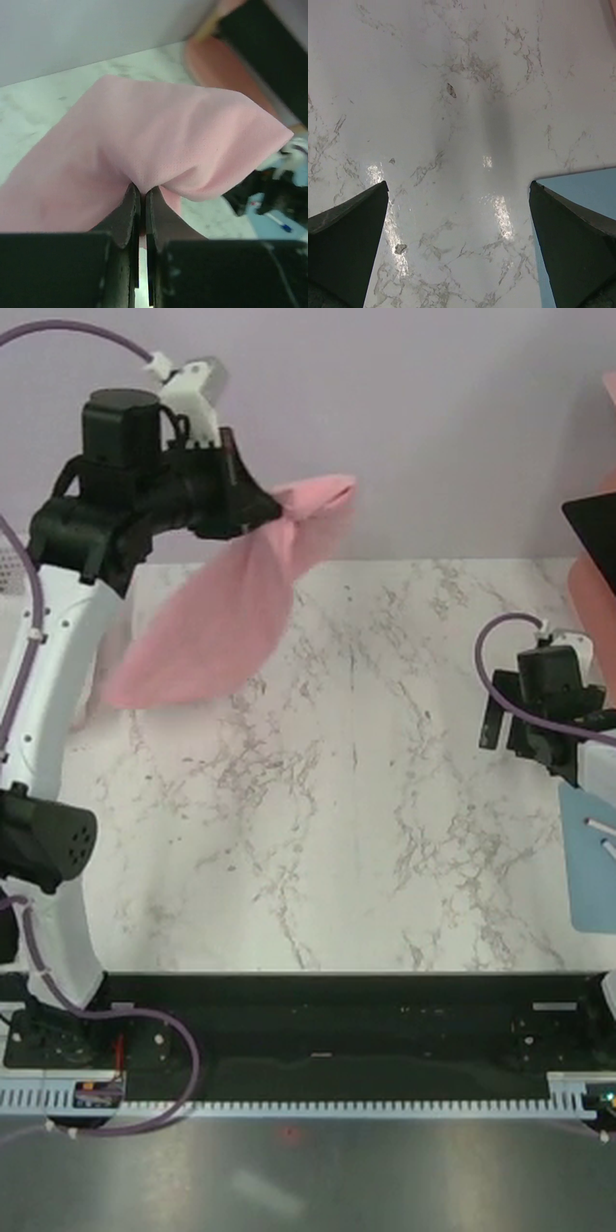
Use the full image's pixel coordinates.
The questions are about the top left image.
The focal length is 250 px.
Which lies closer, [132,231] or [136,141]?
[132,231]

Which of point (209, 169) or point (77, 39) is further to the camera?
point (77, 39)

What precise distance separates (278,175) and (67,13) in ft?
1.507

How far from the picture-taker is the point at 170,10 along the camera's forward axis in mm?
580

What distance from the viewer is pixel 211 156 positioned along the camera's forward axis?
130 millimetres

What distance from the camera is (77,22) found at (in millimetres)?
452

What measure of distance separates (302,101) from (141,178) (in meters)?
0.562

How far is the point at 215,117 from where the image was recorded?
134mm

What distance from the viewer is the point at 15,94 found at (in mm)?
508

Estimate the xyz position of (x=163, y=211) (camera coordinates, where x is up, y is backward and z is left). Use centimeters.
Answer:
(-2.2, -9.5, -0.3)

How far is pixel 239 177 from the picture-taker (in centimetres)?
13.8

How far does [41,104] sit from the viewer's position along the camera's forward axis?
1.721 feet

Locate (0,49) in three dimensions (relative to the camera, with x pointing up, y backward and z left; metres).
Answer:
(0.174, -0.410, 0.257)

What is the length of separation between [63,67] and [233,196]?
0.454m

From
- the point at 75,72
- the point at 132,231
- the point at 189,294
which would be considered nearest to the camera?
the point at 189,294

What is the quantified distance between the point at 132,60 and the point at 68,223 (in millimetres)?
596

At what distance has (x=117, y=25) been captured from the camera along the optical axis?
52.5cm
